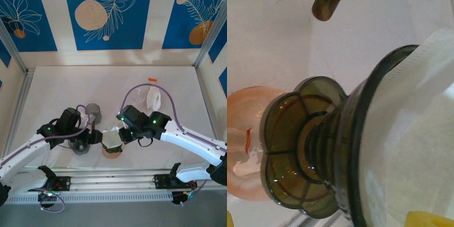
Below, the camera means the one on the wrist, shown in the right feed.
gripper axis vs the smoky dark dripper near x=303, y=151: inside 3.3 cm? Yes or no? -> Yes
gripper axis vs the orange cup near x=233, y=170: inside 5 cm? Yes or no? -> No
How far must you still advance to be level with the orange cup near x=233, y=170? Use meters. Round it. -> 0.11 m
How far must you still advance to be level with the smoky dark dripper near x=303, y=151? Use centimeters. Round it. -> 7 cm
